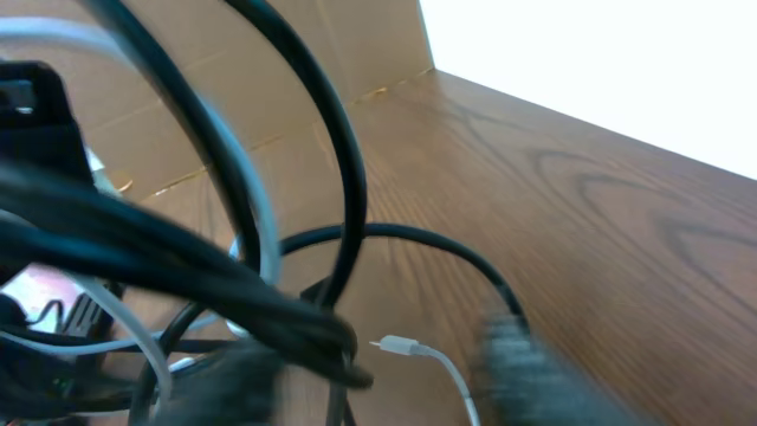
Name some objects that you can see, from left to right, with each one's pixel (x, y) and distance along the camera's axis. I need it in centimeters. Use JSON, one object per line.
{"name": "cardboard box", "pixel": [363, 46], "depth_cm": 88.9}
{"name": "white usb cable", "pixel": [402, 346], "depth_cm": 35.2}

